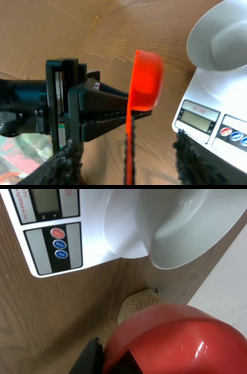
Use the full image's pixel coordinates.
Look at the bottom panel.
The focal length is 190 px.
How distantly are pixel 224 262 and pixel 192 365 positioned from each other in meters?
0.495

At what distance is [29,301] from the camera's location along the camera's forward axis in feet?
0.883

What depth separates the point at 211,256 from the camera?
19.23 inches

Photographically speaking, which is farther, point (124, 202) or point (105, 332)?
point (105, 332)

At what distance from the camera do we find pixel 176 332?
0.104 m

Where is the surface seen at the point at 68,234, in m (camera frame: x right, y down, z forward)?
(-0.057, -0.049, 0.194)

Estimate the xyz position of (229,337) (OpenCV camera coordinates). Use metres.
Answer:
(0.049, 0.026, 0.092)

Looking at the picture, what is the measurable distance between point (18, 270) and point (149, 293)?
28.0 centimetres

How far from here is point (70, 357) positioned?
54.5 centimetres

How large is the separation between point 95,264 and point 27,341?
0.755 feet

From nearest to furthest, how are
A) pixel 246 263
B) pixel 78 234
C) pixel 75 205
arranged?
pixel 75 205
pixel 78 234
pixel 246 263

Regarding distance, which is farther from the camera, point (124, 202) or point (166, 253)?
point (166, 253)

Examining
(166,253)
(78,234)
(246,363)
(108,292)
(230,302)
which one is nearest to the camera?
(246,363)

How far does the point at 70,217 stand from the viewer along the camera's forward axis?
7.09 inches

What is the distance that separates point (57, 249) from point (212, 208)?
0.178 m

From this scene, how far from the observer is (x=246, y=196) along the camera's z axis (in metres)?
0.192

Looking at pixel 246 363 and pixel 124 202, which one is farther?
pixel 124 202

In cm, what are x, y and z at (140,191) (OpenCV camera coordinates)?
(1.5, -8.3, 17.7)

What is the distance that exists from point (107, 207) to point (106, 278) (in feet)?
0.544

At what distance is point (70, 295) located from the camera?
30.9cm

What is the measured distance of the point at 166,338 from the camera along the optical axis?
0.104 metres

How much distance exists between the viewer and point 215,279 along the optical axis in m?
0.578

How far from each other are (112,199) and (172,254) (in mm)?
102
